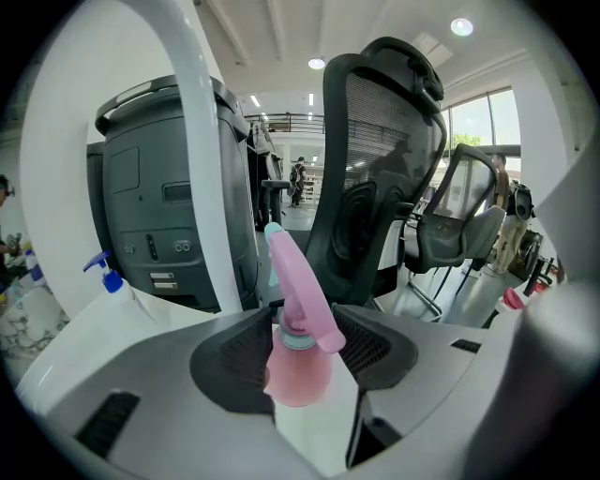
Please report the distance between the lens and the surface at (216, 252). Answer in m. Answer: 0.071
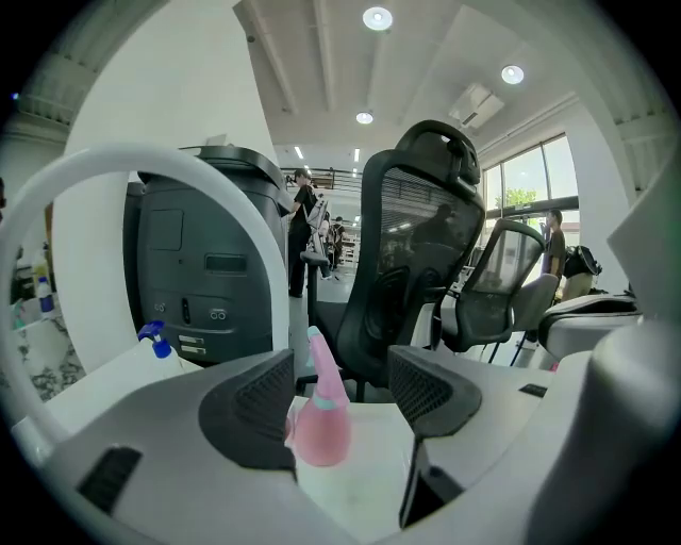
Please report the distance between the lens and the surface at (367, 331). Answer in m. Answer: 0.484
